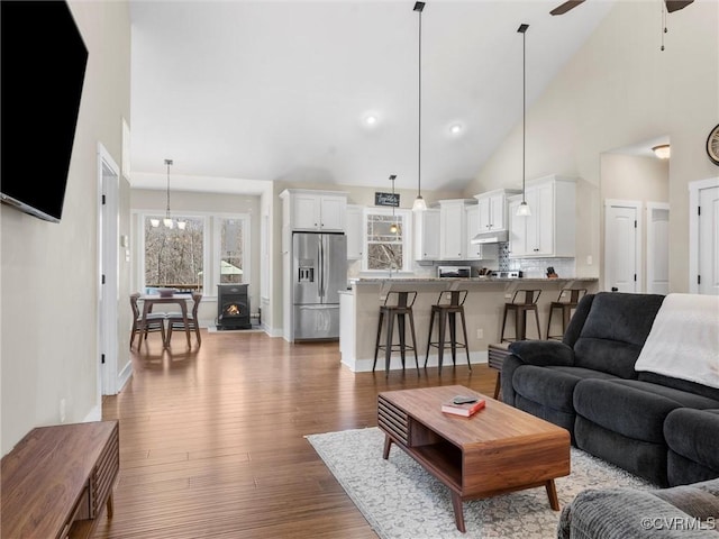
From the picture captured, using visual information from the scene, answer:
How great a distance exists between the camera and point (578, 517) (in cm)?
118

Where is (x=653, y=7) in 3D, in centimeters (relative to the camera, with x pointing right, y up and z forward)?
(344, 307, 559)

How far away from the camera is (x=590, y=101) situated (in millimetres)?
6496

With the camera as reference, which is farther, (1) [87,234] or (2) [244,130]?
(2) [244,130]

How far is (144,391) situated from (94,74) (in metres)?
2.76

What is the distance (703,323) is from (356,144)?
221 inches

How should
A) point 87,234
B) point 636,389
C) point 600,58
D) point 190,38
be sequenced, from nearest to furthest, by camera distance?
point 636,389, point 87,234, point 190,38, point 600,58

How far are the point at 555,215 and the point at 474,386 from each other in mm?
3117

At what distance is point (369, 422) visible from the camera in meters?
3.59

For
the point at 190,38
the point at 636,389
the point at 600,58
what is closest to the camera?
the point at 636,389

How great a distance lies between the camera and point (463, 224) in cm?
866

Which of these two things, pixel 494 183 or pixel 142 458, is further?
pixel 494 183

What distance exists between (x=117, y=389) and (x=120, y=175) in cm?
201

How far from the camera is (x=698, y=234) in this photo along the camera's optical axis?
5.15 metres

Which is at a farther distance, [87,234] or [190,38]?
[190,38]

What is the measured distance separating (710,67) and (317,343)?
601 centimetres

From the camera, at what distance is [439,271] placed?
28.4 ft

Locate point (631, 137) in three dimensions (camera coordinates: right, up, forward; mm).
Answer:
(3377, 1636, 5926)

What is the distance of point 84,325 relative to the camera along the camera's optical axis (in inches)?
127

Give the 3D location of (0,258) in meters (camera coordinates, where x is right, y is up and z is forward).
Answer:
(-1.40, 0.04, 1.86)

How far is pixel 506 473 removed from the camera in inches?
84.4

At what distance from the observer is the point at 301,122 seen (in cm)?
694

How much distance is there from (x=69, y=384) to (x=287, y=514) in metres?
1.55
